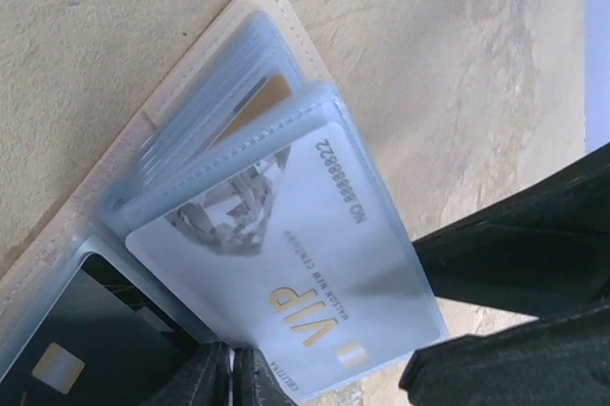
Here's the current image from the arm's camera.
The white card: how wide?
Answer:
57 millimeters, roughly.
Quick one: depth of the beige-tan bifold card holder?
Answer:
Somewhere near 124 millimeters.
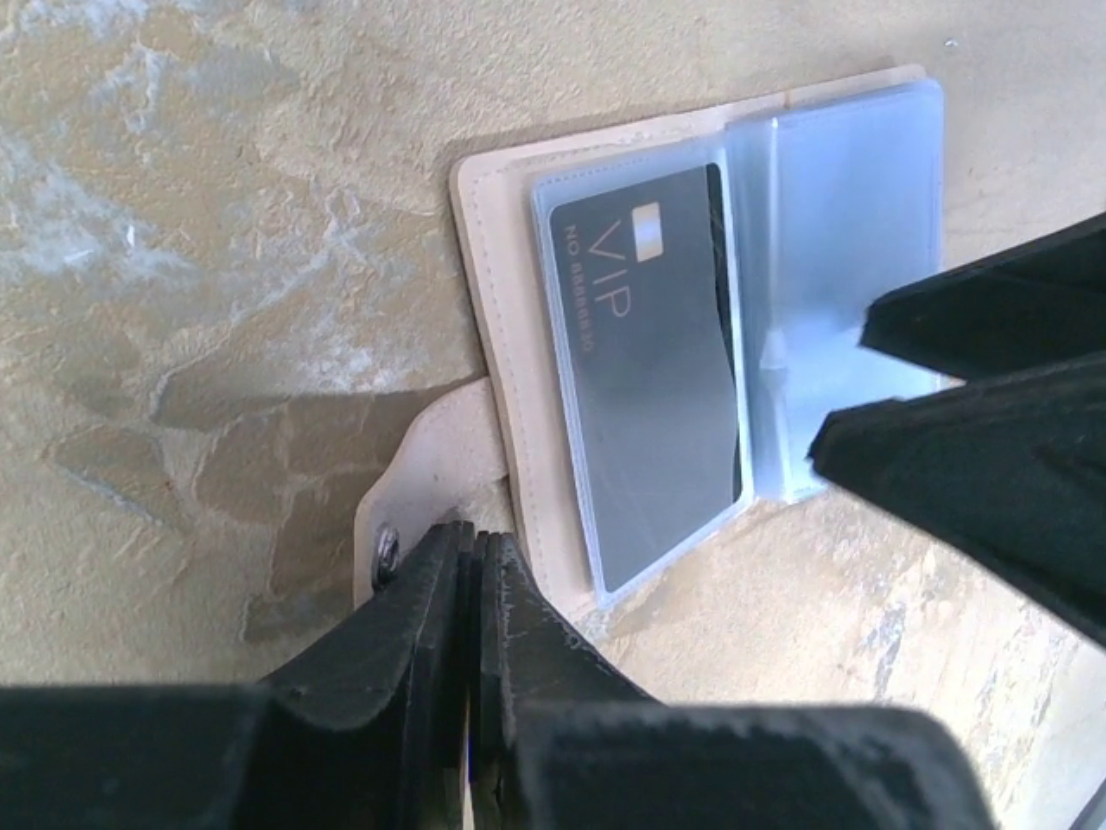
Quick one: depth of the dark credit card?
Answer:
Somewhere near 158 millimeters.
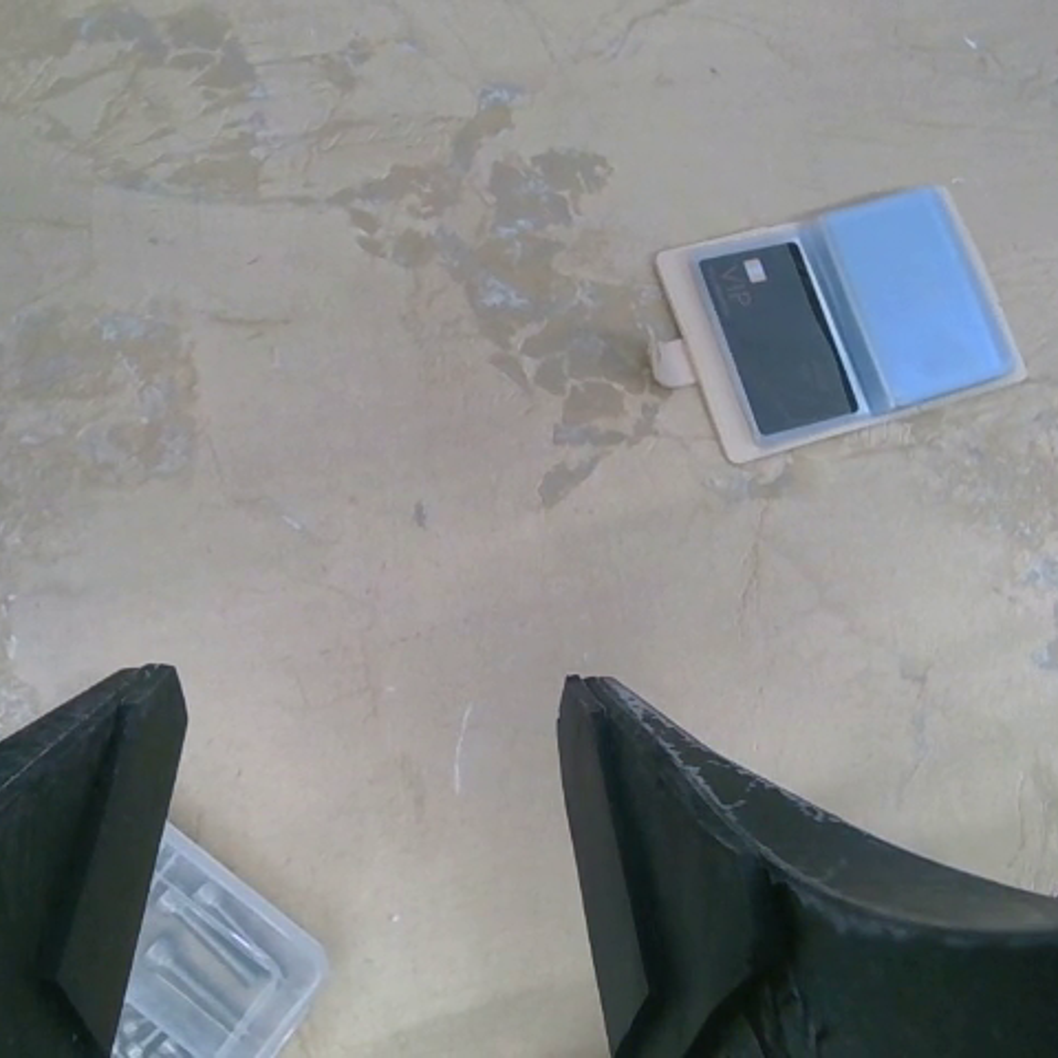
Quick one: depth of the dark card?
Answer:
Somewhere near 430 millimeters.
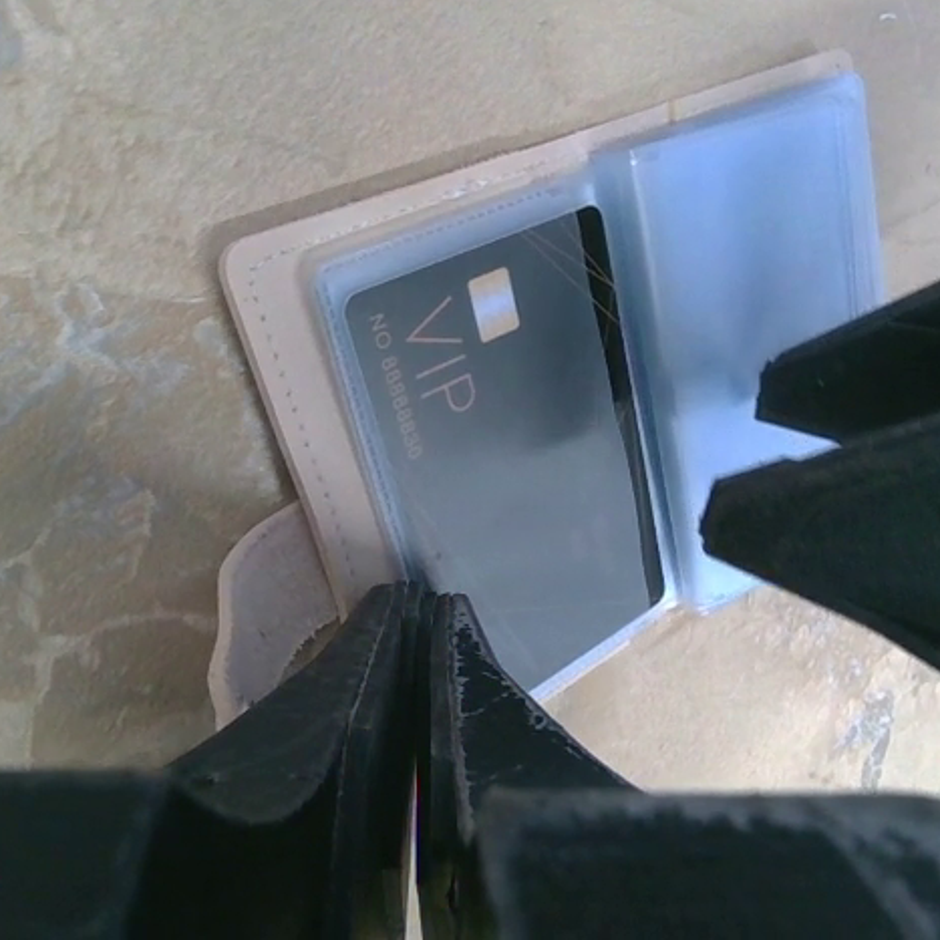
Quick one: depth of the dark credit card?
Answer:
Somewhere near 151 millimeters.
